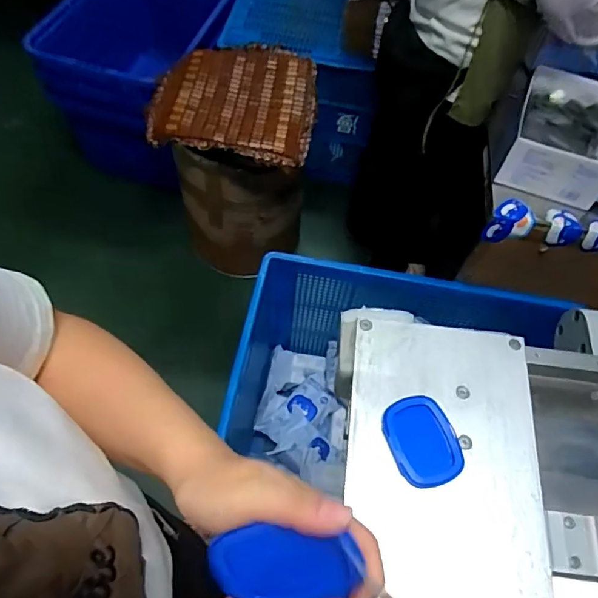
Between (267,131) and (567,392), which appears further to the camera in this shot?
(267,131)

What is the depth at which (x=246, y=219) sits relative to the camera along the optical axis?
138.6 centimetres

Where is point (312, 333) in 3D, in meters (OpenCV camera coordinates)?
(0.038, 0.103, 1.369)

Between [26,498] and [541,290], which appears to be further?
[541,290]

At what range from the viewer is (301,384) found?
132.3cm

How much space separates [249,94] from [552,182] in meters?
0.787

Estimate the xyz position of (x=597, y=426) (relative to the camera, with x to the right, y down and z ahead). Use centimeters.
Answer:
(32.4, 13.8, 50.1)

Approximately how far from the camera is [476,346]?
491 mm

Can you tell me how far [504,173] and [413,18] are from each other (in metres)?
0.387

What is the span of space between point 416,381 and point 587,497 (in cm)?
20.2

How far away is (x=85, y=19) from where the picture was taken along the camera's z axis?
1.617m

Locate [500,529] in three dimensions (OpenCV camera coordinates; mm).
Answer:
(174, 199, 397)

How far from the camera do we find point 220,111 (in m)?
1.224

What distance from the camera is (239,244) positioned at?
150.5 cm

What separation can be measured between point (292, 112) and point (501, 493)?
109.0 cm

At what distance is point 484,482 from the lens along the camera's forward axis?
1.369 ft

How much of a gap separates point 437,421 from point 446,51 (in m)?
0.819

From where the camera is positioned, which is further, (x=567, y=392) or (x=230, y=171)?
(x=230, y=171)

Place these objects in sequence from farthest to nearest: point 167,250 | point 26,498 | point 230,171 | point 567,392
point 167,250 > point 230,171 > point 567,392 > point 26,498

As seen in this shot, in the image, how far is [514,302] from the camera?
109.8cm

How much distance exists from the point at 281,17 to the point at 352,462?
1.595m

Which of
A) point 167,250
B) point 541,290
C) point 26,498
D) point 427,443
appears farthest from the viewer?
point 167,250

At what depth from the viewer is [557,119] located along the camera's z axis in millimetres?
980
